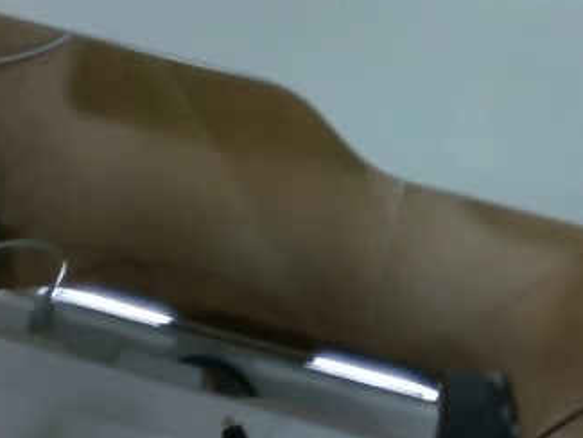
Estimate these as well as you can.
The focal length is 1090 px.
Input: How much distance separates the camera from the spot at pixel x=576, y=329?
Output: Approximately 98.0 centimeters.
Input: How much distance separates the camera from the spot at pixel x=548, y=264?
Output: Approximately 98.4 centimeters.
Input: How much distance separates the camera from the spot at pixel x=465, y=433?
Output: Approximately 10.7 centimeters.
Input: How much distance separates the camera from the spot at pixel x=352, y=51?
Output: Approximately 41.9 centimeters.
